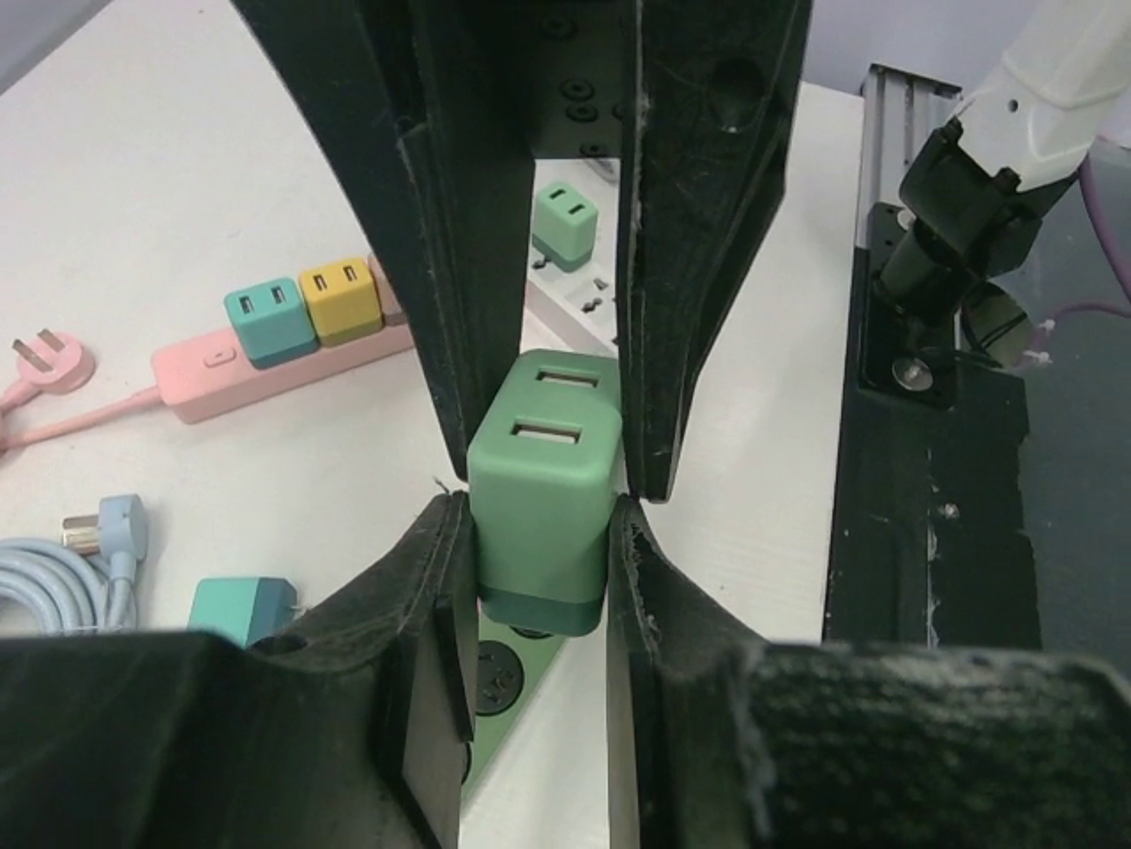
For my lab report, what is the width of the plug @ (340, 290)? It measures about 4.0 centimeters.
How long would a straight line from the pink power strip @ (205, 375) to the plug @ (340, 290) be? It's about 10.1 centimeters.
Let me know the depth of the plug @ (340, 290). The camera is 40.4 centimeters from the plug @ (340, 290).
